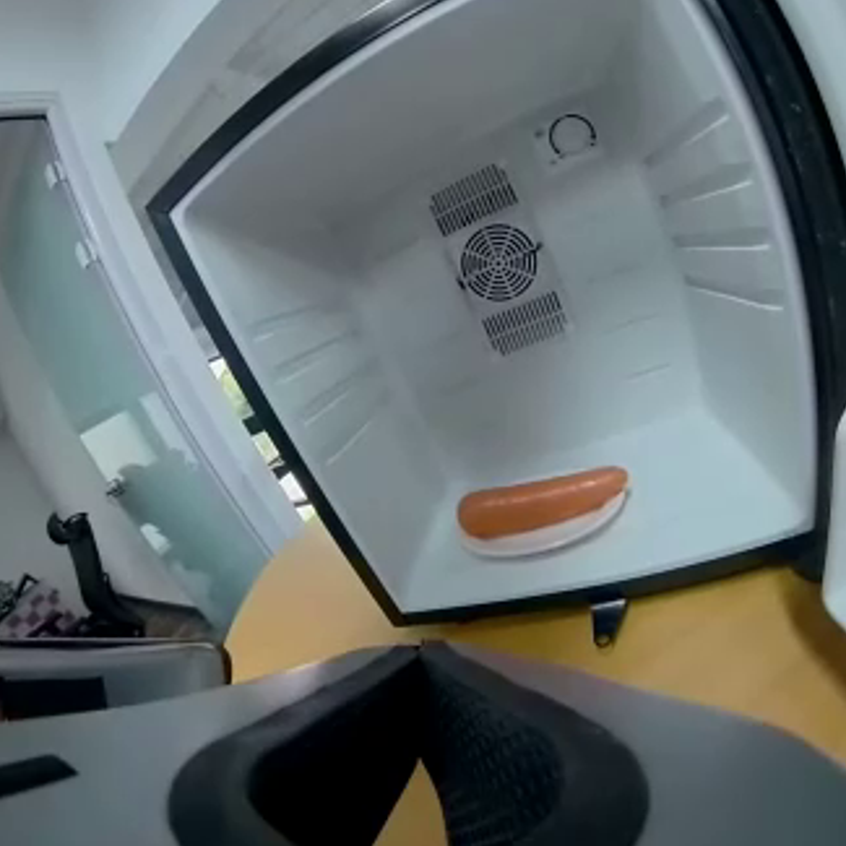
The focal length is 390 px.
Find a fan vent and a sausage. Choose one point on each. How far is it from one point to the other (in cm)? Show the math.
Fan vent: pixel (485, 193), depth: about 36.7 cm
Sausage: pixel (490, 514), depth: about 37.9 cm
Gap across the image: about 33.1 cm
Depth gap = 37.9 - 36.7 = 1.2 cm
Total distance = sqrt(gap across the image^2 + depth gap^2) = sqrt(33.1^2 + 1.2^2) = 33.1 cm
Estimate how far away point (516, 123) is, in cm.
32.2
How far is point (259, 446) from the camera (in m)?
1.344
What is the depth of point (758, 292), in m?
0.208
